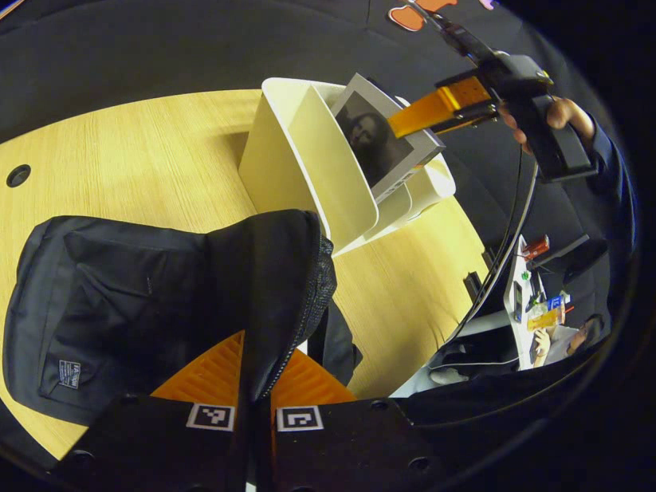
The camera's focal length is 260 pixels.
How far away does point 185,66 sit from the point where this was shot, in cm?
Point 185,66 sits about 34.3 cm away.

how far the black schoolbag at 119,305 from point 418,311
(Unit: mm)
Estimated: 516 mm.

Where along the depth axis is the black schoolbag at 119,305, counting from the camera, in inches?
Depth: 8.3 in.

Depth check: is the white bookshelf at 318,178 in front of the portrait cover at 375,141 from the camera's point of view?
nope

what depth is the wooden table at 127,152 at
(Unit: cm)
Depth: 32.0 cm.

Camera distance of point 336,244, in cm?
40.5 cm.

